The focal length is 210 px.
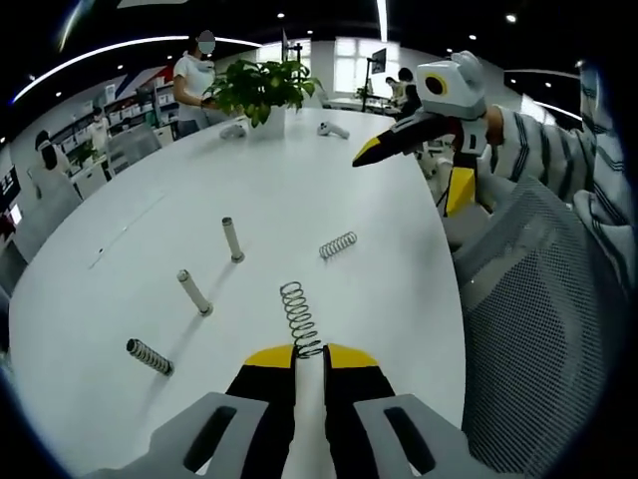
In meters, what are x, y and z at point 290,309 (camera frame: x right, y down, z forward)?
(-0.023, 0.060, 0.201)

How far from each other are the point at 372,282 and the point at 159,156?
1.012 meters

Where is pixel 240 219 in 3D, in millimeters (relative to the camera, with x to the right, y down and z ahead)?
(-113, -47, 314)

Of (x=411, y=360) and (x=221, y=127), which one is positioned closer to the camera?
(x=411, y=360)

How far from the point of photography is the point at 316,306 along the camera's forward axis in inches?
8.06

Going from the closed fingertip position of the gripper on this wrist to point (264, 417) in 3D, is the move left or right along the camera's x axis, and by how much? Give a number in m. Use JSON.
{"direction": "left", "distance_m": 0.019}

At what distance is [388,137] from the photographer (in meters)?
0.228

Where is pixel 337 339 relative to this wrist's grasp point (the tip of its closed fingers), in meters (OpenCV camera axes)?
(0.018, 0.024, 0.063)

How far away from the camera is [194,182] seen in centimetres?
43.1

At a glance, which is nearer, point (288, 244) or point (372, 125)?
point (288, 244)

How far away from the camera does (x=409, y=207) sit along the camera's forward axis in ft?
1.142

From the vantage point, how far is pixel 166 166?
56.4 centimetres

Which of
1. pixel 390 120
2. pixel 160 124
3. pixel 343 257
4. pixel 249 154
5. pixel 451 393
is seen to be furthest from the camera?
pixel 160 124

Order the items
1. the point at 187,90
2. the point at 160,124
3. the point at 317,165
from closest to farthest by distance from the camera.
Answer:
1. the point at 317,165
2. the point at 187,90
3. the point at 160,124

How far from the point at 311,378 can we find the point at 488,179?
1.241 m

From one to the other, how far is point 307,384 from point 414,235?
0.249m

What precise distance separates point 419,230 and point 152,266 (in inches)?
15.83

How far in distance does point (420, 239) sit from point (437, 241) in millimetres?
30

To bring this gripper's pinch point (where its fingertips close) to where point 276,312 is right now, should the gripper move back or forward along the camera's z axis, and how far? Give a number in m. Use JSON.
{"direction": "forward", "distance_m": 0.083}

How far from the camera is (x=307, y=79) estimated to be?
1.871ft

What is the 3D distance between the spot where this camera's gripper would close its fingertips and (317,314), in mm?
82

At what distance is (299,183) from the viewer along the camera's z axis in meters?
0.404

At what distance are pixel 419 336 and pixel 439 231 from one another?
0.197 meters

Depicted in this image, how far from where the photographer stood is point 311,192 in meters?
0.376

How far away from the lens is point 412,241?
278 mm

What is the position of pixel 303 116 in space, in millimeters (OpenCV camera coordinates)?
(-65, -869, 1185)

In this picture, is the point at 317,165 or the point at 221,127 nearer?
the point at 317,165
